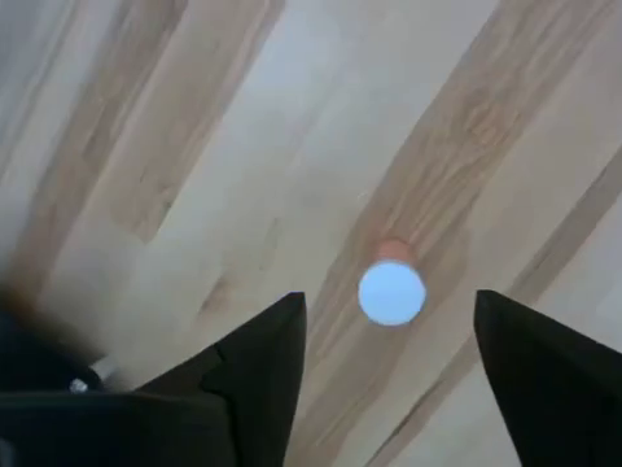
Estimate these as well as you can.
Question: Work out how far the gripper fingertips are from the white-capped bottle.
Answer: Approx. 5.8 cm

